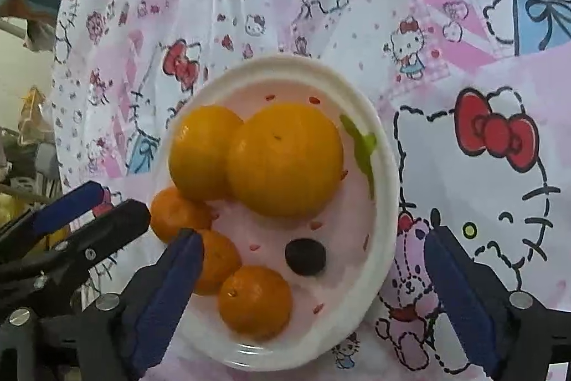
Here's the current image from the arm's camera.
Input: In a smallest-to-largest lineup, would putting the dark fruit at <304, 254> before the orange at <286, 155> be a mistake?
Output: no
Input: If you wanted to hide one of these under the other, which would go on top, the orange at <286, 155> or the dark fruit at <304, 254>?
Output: the orange
